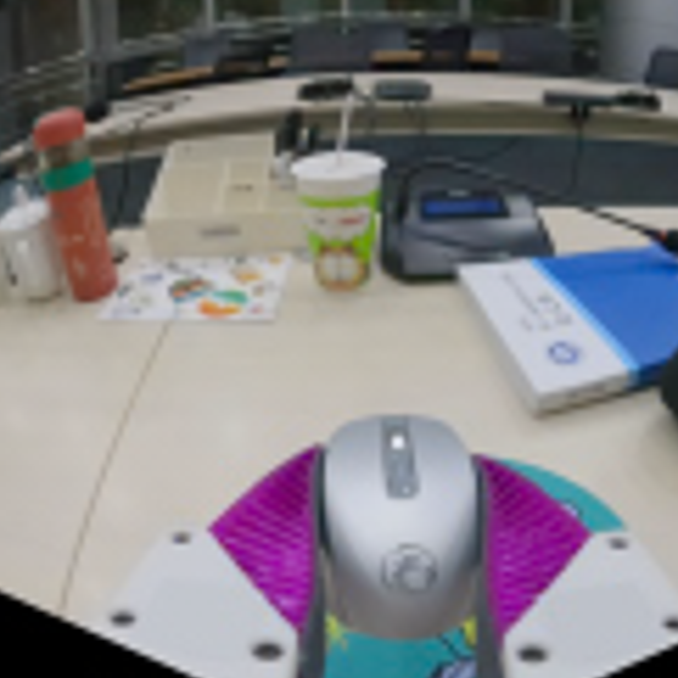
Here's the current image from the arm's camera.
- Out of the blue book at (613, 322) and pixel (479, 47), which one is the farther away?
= pixel (479, 47)
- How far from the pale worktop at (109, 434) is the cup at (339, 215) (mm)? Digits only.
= 290
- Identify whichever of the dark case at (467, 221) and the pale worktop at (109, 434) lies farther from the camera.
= dark case
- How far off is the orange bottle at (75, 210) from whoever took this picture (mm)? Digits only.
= 480
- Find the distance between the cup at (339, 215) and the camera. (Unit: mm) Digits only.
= 460
